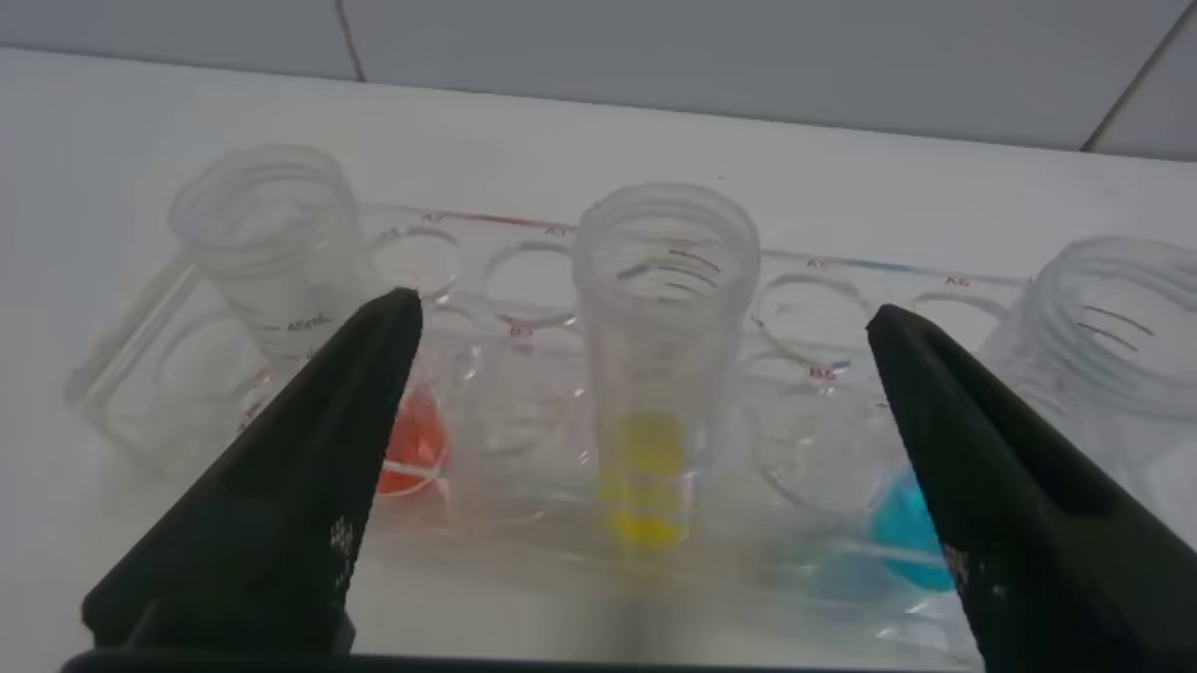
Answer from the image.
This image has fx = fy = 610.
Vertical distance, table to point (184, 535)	12.8cm
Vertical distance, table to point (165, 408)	0.0cm
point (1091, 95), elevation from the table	2.6cm
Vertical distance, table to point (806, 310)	0.0cm
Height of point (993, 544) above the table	10.9cm
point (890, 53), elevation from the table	4.1cm
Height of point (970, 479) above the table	10.9cm
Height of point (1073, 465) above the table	11.8cm
